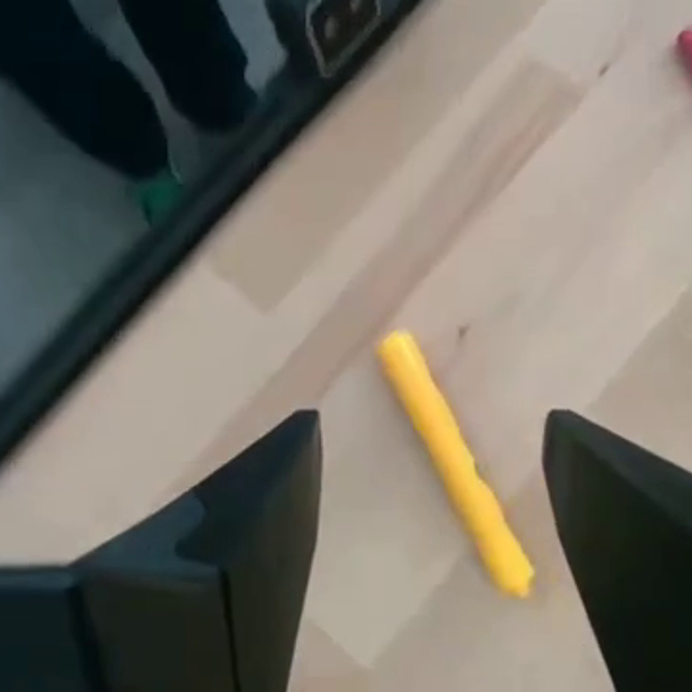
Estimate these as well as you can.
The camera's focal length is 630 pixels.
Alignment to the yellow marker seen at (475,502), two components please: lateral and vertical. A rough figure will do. Right 1 in and down 4 in
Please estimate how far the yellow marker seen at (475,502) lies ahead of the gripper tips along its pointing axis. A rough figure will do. 5 in
